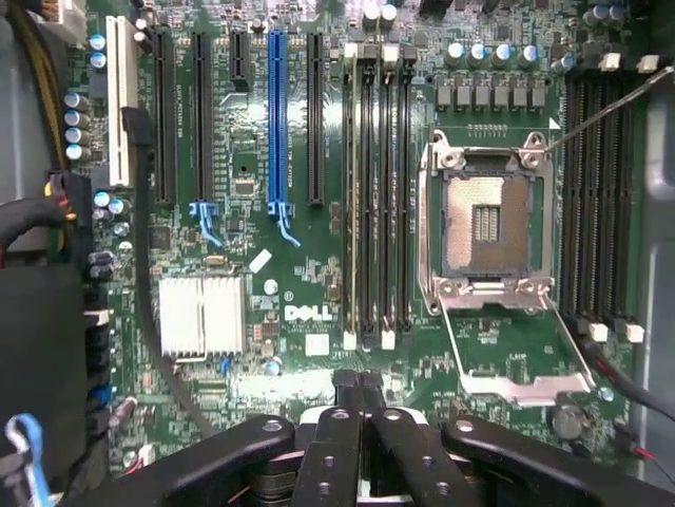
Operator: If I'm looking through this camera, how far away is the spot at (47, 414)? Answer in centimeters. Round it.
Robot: 18cm
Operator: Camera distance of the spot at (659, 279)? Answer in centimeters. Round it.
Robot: 23cm
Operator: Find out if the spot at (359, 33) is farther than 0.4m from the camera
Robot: no
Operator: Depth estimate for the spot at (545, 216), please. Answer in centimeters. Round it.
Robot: 23cm
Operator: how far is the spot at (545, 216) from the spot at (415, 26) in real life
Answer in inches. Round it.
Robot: 5in
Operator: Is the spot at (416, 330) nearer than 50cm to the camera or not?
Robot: yes
